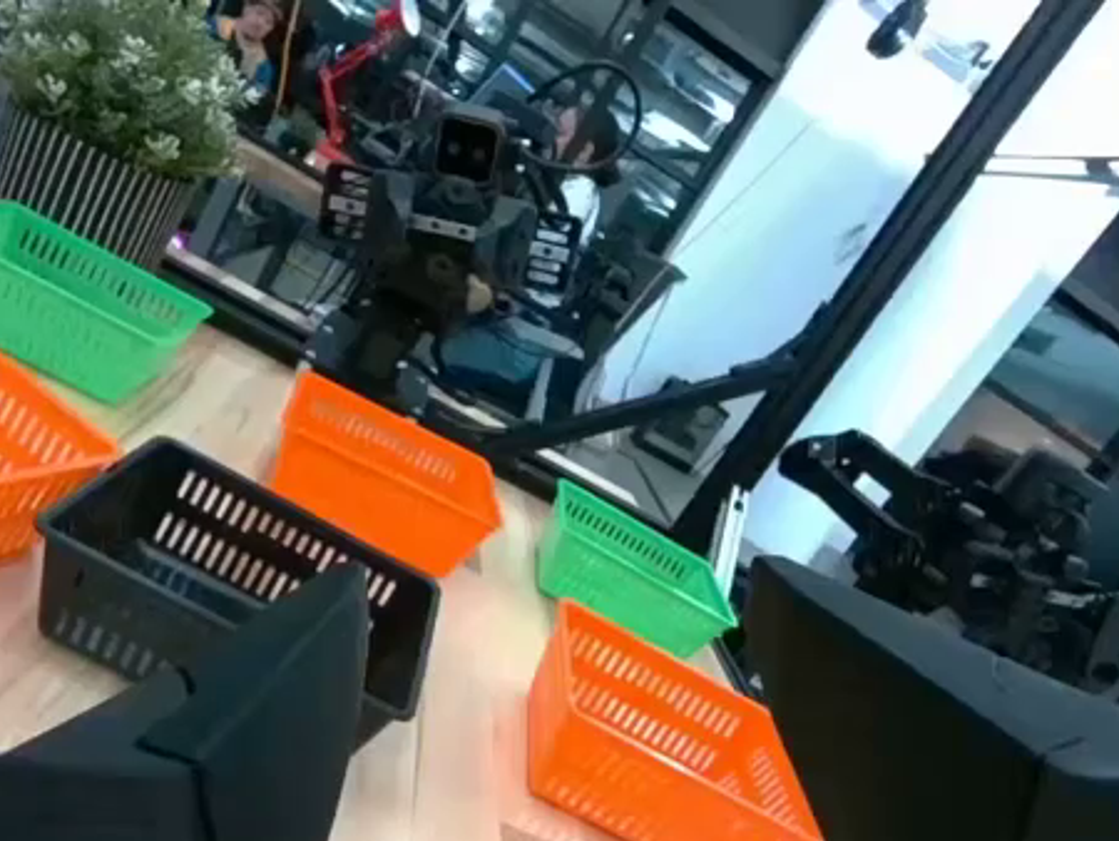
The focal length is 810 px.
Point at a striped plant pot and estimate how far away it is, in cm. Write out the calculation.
Pixel: (95, 195)
Edges: (67, 227), (99, 152)
Span in pixels = √((99 - 67)² + (227 - 152)²) = 82 px
True span ≈ 5.9 cm
Distance = focal length · true span / span in pixels = 810 · 5.9 / 82 = 58.3 cm
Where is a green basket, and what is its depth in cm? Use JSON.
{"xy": [68, 307], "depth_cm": 47.5}
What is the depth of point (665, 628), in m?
0.602
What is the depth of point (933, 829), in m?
0.069
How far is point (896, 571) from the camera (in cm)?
87.4
